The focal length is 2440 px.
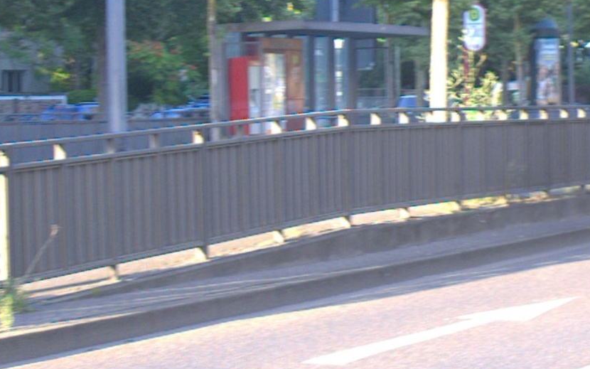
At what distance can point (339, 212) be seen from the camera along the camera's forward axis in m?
19.6

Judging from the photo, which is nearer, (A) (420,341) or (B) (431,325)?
(A) (420,341)

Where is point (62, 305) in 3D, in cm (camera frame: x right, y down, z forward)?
(-145, 75, 1518)

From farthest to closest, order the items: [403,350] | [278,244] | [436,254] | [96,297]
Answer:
[436,254], [278,244], [96,297], [403,350]

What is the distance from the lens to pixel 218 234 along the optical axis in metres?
17.4

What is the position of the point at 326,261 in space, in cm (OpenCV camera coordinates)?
(24, 59, 1885)

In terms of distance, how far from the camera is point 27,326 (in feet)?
45.1

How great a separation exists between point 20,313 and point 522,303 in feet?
15.7

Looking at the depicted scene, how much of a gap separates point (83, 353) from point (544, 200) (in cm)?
1226

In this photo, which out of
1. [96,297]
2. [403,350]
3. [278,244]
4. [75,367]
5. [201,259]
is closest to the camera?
[75,367]

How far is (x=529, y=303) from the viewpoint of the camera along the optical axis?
17911 mm

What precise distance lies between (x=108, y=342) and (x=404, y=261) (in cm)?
596

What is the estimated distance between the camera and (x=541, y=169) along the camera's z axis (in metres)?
24.5

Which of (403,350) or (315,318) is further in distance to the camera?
(315,318)

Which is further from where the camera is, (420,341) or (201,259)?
(201,259)

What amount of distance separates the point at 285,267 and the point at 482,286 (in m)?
1.99

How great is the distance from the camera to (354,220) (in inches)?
783

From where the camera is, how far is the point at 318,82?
51.1 meters

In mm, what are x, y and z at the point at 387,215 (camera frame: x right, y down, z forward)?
(771, 260, 20491)

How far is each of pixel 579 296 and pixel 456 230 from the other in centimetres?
321

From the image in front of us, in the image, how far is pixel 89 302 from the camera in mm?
15396

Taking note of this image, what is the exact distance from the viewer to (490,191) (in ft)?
76.0

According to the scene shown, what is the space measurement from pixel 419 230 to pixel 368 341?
19.1 feet
